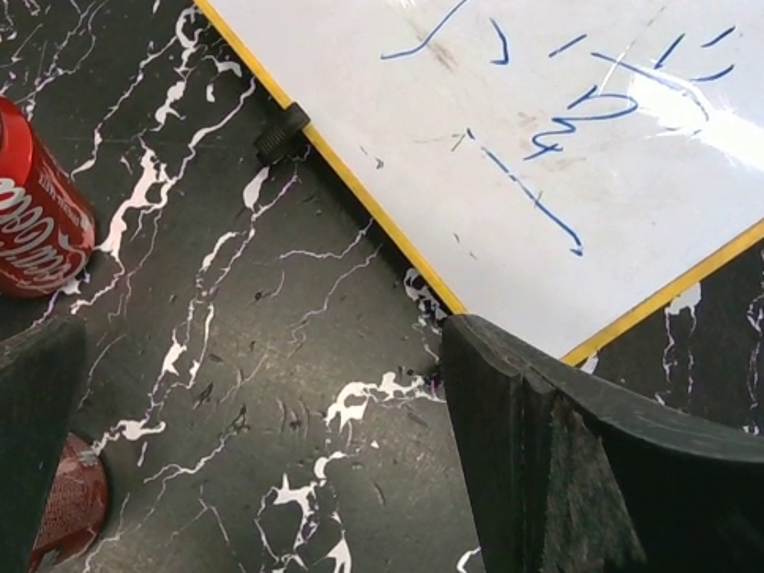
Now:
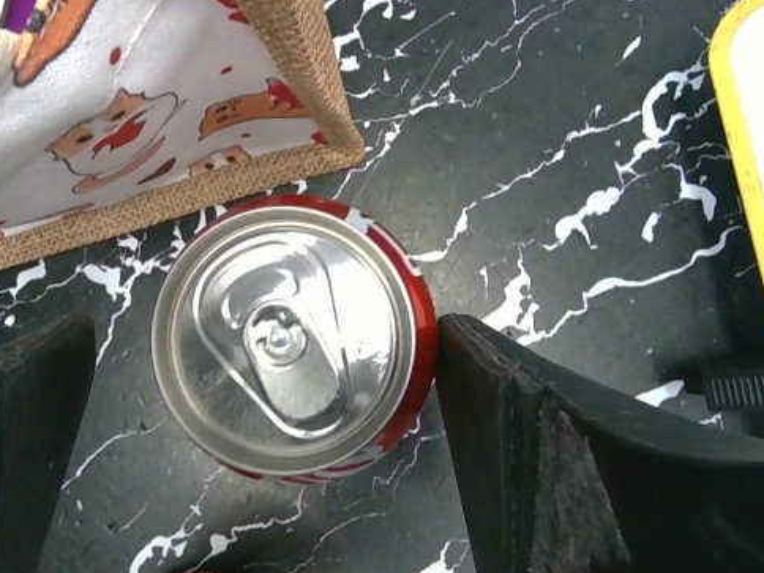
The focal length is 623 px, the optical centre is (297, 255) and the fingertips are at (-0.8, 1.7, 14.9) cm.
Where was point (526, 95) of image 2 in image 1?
[106, 53]
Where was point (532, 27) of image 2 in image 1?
[93, 15]
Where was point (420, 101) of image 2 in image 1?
[41, 81]
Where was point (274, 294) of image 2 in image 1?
out of view
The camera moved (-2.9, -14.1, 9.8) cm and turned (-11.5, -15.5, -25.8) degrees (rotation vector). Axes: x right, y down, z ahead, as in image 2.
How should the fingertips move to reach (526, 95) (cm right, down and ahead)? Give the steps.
Match in image 1: (106, 53)
Lens distortion: small
With the camera's turn undone = (106, 53) rotated by (11.5, 15.5, 25.8) degrees = (408, -118)
Shift in y = -118 - 95 = -213 px
Pixels from centre = -118 - 255 = -373 px
Depth = (focal length · move down - pixels from centre · move ahead) / shift = (623 · (-14.1) - (-373) · 9.8) / (-213) = (-8784.3 - (-3655.4)) / (-213) = -5128.9 / (-213) = 24.1 cm
Right of the camera = (x - centre x) · depth / focal length = (526 - 297) · 24.1 / 623 = 8.9 cm
Down from the camera = (y - centre y) · depth / focal length = (95 - 255) · 24.1 / 623 = -6.2 cm
Offset = (right, down, depth) - fingertips = (8.9, -6.2, 24.1) - (-0.8, 1.7, 14.9) = (9.7, -7.9, 9.2) cm
Between the fingers? no
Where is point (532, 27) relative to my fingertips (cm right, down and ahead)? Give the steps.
Match in image 1: (93, 15)
Lens distortion: small
With the camera's turn undone = (93, 15) rotated by (11.5, 15.5, 25.8) degrees = (413, -165)
Shift in y = -165 - 27 = -192 px
Pixels from centre = -165 - 255 = -420 px
Depth = (focal length · move down - pixels from centre · move ahead) / shift = (623 · (-14.1) - (-420) · 9.8) / (-192) = (-8784.3 - (-4116)) / (-192) = -4668.3 / (-192) = 24.3 cm
Right of the camera = (x - centre x) · depth / focal length = (532 - 297) · 24.3 / 623 = 9.2 cm
Down from the camera = (y - centre y) · depth / focal length = (27 - 255) · 24.3 / 623 = -8.9 cm
Offset = (right, down, depth) - fingertips = (9.2, -8.9, 24.3) - (-0.8, 1.7, 14.9) = (10.0, -10.6, 9.4) cm
Between the fingers? no
